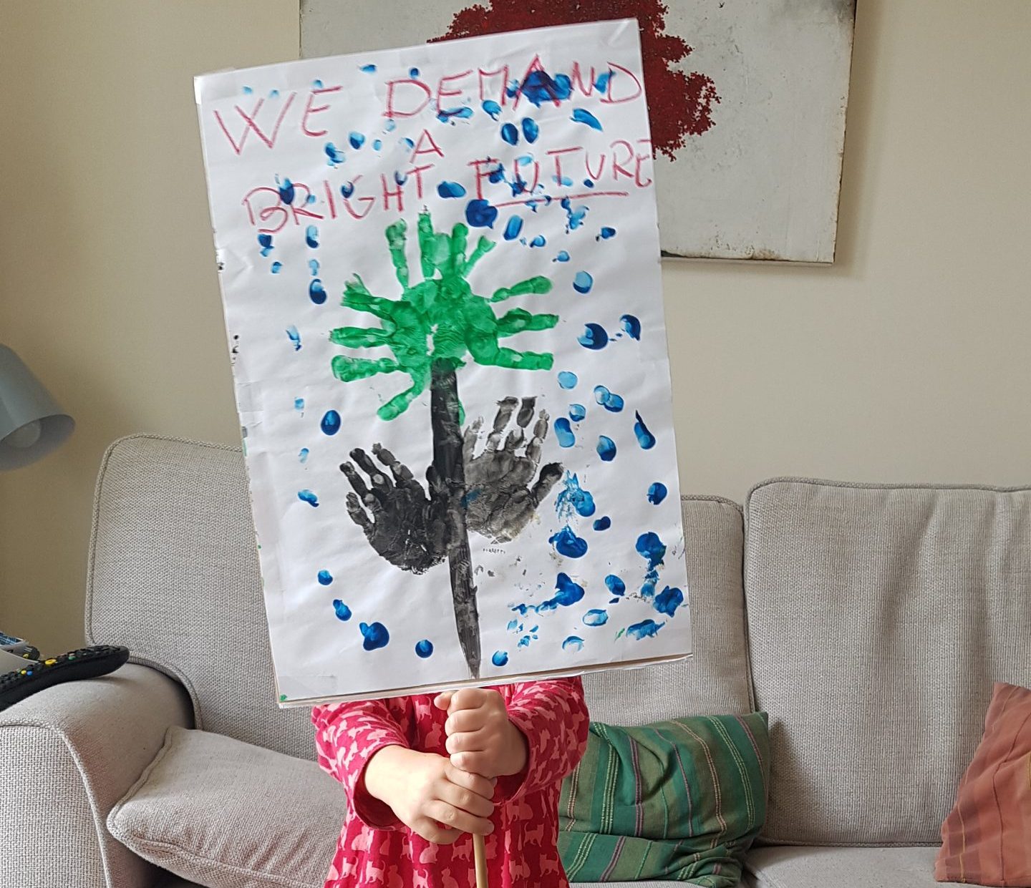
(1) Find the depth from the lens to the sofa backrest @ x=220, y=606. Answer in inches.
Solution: Approx. 73 in
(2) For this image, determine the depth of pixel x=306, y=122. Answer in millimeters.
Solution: Approx. 1043 mm
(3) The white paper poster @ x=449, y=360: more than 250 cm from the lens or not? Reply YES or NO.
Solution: NO
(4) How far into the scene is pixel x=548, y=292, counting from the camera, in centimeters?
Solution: Approx. 106 cm
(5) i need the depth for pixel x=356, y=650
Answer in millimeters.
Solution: Approx. 1072 mm
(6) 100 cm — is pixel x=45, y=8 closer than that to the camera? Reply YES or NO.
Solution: NO
